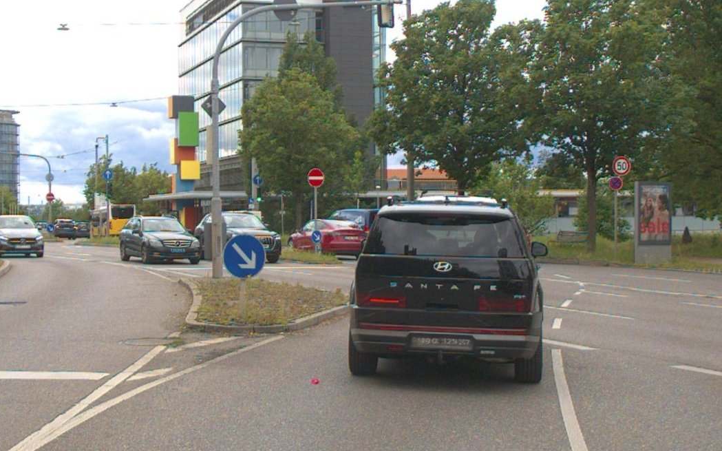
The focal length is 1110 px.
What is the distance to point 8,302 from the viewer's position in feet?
65.5

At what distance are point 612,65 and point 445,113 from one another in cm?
698

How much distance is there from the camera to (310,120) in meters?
59.7

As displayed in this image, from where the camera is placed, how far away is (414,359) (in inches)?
389

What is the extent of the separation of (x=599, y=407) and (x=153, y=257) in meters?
25.6

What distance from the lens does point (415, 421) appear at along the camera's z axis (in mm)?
9211

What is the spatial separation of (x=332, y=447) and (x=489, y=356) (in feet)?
7.48

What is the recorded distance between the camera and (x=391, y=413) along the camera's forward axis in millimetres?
9520

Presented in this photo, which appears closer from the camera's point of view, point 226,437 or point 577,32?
point 226,437

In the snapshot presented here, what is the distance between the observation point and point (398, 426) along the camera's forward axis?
352 inches

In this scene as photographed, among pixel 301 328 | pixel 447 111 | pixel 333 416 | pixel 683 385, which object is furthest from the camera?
pixel 447 111

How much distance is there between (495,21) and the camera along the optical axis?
145ft

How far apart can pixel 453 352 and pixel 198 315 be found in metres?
7.61

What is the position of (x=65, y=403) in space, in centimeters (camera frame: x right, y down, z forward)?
(-255, 146, 948)

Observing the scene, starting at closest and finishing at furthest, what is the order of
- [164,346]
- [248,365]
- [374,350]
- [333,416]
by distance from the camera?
1. [333,416]
2. [374,350]
3. [248,365]
4. [164,346]

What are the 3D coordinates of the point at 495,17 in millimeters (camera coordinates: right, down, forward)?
(5363, -7917, 44656)

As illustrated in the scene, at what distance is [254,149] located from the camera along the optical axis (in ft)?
192

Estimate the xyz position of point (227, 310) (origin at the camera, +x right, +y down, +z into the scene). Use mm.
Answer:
(-2093, 1273, 17319)

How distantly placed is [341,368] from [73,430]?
4.36m

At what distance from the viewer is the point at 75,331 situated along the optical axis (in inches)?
614

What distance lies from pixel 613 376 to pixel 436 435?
4142 mm

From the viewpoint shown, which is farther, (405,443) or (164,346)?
(164,346)

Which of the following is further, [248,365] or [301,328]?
[301,328]
